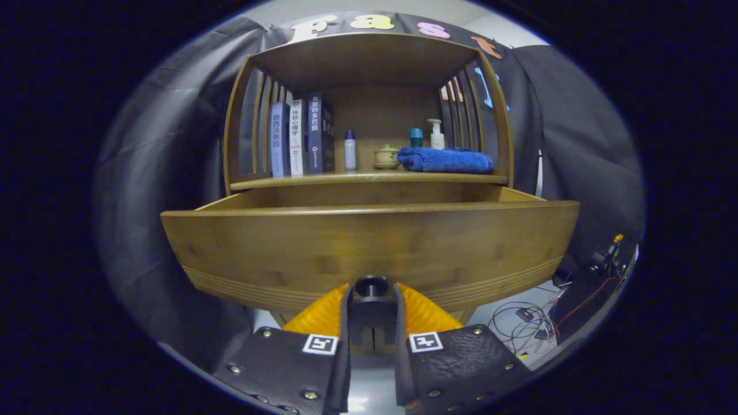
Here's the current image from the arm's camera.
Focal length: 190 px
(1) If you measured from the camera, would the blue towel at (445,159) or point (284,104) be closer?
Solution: blue towel at (445,159)
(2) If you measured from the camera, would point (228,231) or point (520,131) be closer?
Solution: point (228,231)
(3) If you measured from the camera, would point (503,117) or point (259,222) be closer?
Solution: point (259,222)
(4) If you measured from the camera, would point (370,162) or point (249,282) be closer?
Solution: point (249,282)
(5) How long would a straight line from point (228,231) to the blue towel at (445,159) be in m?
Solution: 0.356
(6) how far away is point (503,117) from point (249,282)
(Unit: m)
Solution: 0.504
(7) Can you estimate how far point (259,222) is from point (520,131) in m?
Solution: 1.086
